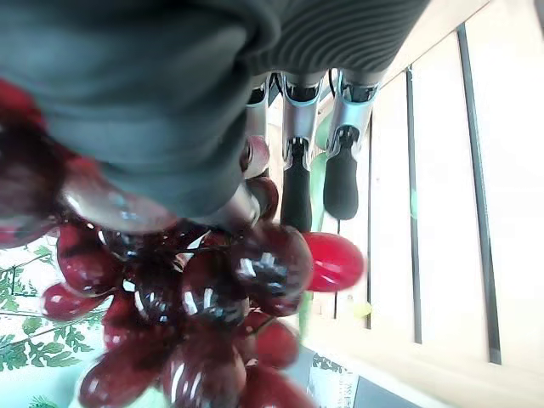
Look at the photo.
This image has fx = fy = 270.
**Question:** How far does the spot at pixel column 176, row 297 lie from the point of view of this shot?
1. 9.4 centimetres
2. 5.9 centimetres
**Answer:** 1

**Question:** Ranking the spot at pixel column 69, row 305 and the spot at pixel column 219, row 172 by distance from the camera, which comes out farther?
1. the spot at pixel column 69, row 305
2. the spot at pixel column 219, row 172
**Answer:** 1

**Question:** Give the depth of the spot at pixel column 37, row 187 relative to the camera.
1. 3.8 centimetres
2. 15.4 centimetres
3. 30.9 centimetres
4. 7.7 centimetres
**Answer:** 4

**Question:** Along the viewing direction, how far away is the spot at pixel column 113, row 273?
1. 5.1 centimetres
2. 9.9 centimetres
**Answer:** 2

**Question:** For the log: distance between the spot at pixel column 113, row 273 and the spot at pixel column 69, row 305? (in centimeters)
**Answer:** 2.3 centimetres

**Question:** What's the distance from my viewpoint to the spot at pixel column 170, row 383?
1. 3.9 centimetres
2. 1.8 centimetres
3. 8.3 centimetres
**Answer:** 3

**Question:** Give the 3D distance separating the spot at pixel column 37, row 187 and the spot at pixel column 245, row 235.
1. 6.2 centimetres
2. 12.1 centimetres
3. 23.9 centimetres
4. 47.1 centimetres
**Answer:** 1

